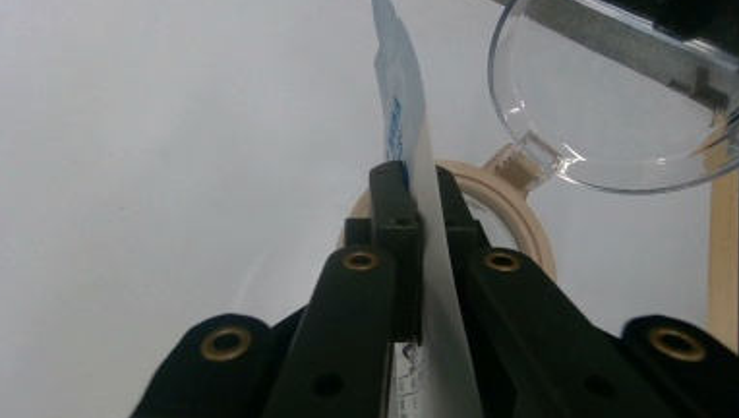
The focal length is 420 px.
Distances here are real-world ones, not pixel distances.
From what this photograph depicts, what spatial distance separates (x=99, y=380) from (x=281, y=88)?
0.184 meters

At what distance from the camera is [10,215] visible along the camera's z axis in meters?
0.210

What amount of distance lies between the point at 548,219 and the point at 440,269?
0.711 ft

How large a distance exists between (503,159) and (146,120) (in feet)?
0.653

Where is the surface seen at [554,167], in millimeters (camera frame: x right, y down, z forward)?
(66, -15, 148)

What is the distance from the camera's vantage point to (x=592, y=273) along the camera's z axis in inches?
10.44

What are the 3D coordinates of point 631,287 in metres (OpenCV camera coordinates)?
(0.171, 0.051, 0.268)

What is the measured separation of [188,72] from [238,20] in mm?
52

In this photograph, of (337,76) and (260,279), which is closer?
(260,279)

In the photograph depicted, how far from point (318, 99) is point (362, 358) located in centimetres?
23.3

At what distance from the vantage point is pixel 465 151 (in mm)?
278

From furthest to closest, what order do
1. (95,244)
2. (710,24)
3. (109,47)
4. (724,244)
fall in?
(724,244), (109,47), (95,244), (710,24)

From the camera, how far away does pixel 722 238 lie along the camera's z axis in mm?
298

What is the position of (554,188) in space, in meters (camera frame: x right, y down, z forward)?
(0.126, -0.014, 0.283)

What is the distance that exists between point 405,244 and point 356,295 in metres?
0.021

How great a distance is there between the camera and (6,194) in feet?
0.697

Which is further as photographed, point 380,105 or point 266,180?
point 380,105

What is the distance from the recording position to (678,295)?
0.274m

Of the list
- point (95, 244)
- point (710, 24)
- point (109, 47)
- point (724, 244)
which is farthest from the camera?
point (724, 244)

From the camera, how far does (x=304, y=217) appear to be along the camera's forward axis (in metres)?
0.239

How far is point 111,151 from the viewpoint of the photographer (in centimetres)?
23.1

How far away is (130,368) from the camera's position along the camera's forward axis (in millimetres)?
197

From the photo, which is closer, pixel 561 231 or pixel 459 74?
pixel 561 231
